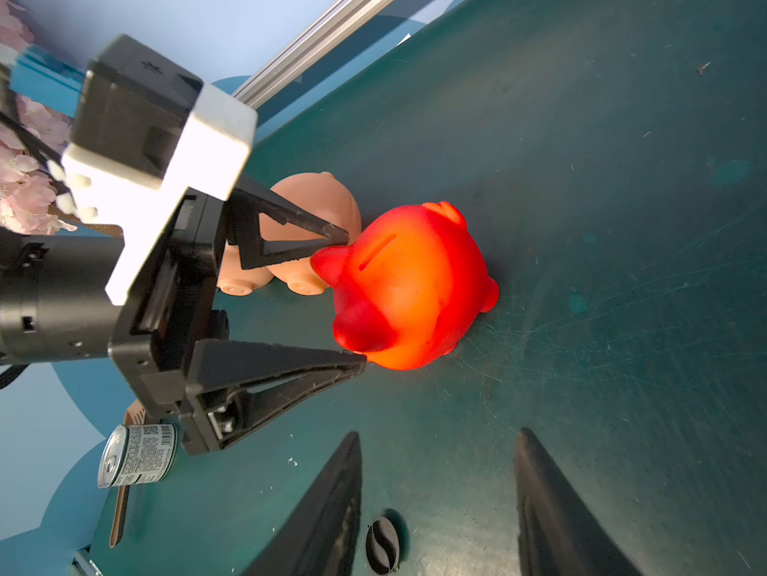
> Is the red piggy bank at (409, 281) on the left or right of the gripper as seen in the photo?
left
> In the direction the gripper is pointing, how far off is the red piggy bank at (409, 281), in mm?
roughly 115 mm
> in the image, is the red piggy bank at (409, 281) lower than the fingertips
no
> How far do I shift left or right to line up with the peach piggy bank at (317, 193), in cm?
left by 11.5 cm
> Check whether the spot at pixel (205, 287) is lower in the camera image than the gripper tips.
no
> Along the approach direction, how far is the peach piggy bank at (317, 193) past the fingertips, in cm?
roughly 25.6 cm
